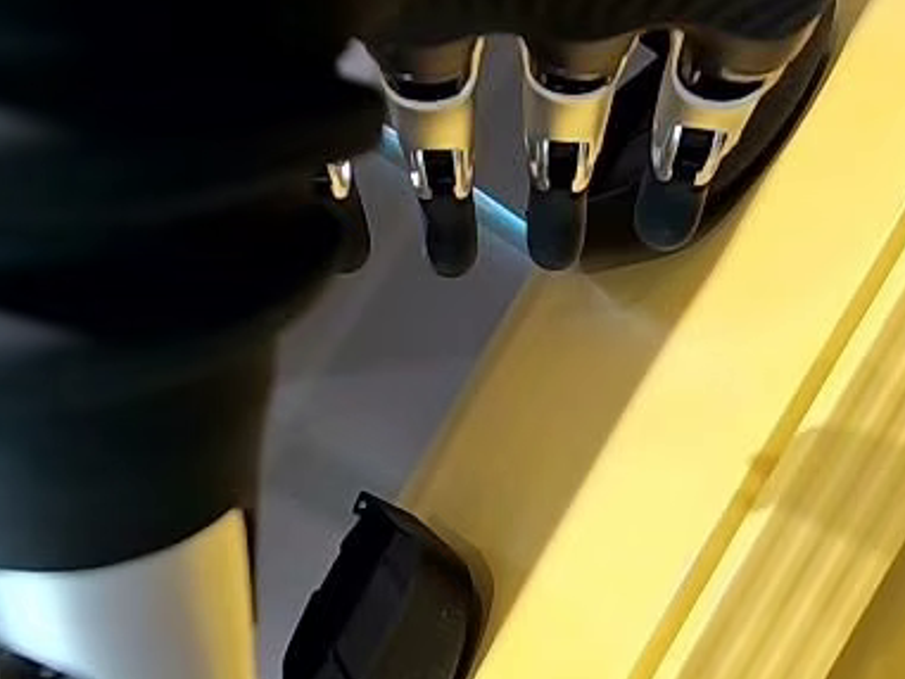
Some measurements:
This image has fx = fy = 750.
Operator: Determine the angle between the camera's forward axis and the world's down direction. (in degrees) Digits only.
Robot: 84
